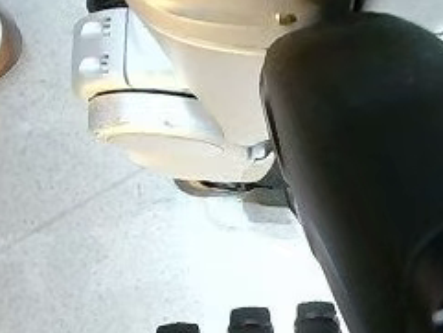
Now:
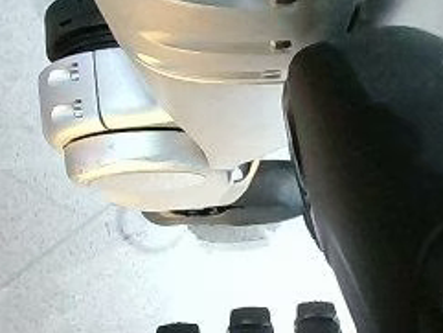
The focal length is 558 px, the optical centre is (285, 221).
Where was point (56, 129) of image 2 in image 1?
[83, 81]
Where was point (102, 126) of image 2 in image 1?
[125, 83]
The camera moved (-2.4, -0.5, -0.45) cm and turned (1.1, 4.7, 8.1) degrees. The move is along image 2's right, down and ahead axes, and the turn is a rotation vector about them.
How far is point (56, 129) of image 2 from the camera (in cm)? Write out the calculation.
In image 1: (83, 81)
Lens distortion: small
With the camera's turn undone = (83, 81) rotated by (-1.1, -4.7, -8.1) degrees = (13, 122)
Shift in x = 13 - 56 = -43 px
Pixels from centre = 13 - 285 = -272 px
Depth = (focal length × move right - pixels from centre × move ahead) / shift = (558 × (-2.4) - (-272) × (-0.45)) / (-43) = (-1339.2 - 122.4) / (-43) = -1461.6 / (-43) = 34.0 cm
